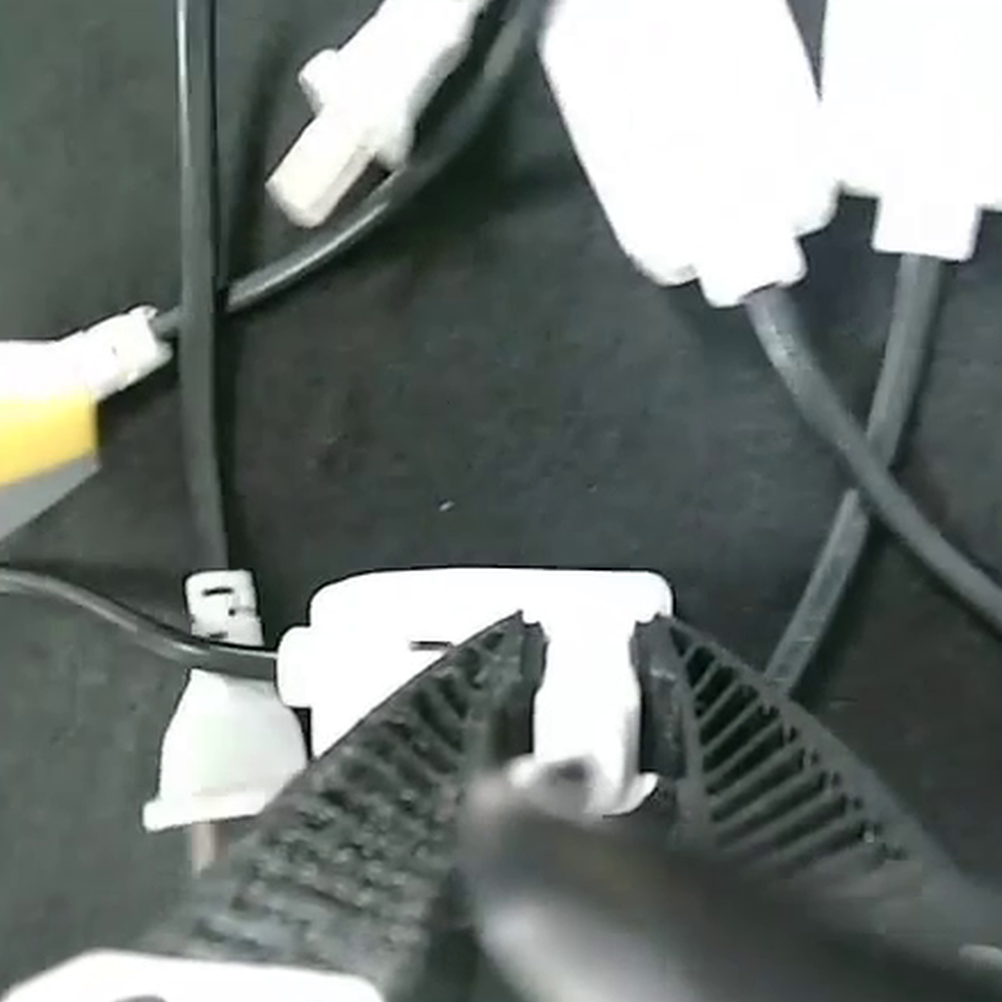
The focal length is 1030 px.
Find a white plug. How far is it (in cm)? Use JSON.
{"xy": [370, 87], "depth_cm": 14.1}
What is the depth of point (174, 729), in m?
0.163
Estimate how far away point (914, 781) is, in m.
0.146
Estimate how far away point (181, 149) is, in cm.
16.8
